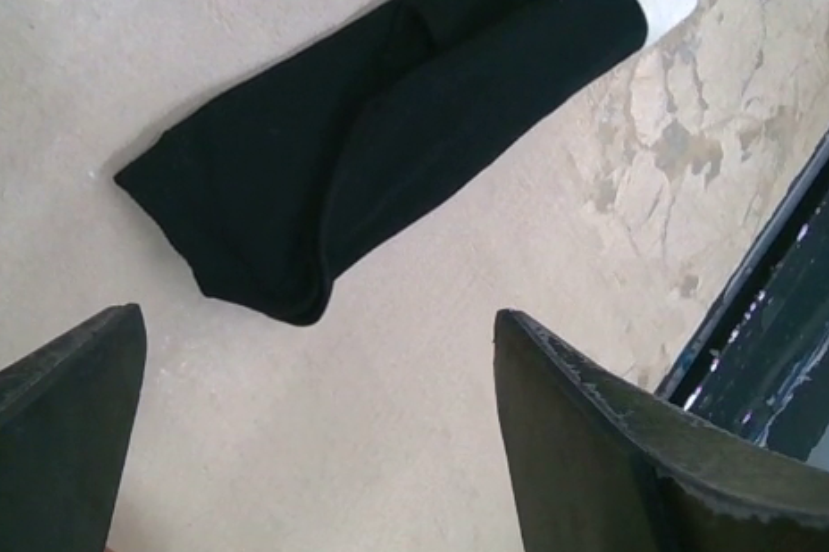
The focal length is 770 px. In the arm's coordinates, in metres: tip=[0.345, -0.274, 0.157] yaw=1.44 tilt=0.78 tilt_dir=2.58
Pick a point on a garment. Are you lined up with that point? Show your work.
Garment: at (326, 150)
Going straight down, the gripper lands at: (182, 208)
Error right in the picture ≈ 0.054 m
Error up in the picture ≈ 0.019 m
Picture right, in the arm's axes = (cos(yaw), sin(yaw)) = (cos(1.44), sin(1.44)) = (0.130, 0.991)
Picture up, in the arm's axes = (-sin(yaw), cos(yaw)) = (-0.991, 0.130)
Move = error right · picture right + error up · picture up = 0.054 · (0.130, 0.991) + 0.019 · (-0.991, 0.130) = (-0.012, 0.056) m
New position = tip + move = (0.345, -0.274) + (-0.012, 0.056) = (0.333, -0.218) m
Length of the move = √((-0.012)² + 0.056²) = 0.057 m
Lined up (within 0.02 m)? 0.057 ≥ 0.02, so no
